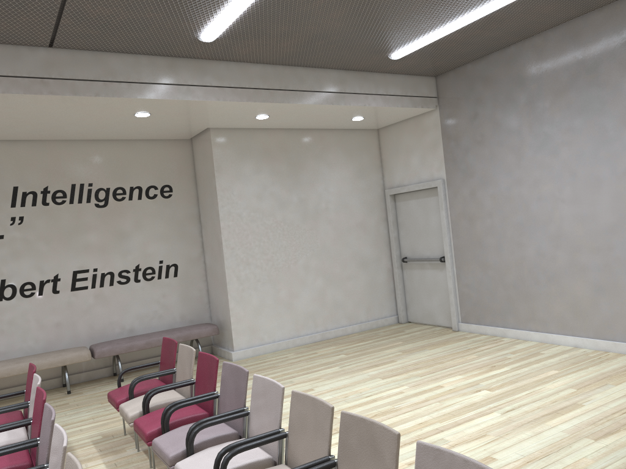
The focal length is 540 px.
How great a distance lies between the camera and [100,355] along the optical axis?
7.44 metres

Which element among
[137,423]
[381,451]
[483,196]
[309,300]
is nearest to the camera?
[381,451]

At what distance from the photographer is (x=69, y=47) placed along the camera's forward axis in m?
5.68

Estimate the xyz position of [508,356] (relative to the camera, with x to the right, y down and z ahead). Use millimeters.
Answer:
(2422, 1514, 6723)

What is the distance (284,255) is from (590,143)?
4.59m

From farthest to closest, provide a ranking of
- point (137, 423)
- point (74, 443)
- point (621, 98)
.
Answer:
point (621, 98) → point (74, 443) → point (137, 423)

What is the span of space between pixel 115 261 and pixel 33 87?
10.6 feet

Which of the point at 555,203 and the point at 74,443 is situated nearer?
the point at 74,443

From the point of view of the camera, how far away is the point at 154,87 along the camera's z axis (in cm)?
618

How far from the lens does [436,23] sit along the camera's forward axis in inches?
241

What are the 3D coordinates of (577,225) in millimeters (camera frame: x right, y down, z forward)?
(3258, -123, 6681)

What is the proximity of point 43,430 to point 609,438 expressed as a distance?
4041 mm

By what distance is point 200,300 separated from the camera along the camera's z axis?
28.9 ft

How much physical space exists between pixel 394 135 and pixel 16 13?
20.2ft

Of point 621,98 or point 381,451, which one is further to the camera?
point 621,98

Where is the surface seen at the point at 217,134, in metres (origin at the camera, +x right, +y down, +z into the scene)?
(-1.44, -1.52, 8.18)

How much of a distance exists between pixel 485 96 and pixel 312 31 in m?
3.01

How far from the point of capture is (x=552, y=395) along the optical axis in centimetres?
520

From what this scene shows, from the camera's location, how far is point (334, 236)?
30.1ft

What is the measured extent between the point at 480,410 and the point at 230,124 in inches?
204

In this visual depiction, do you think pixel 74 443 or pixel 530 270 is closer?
pixel 74 443

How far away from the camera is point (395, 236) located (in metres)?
9.63

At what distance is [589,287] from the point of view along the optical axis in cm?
662
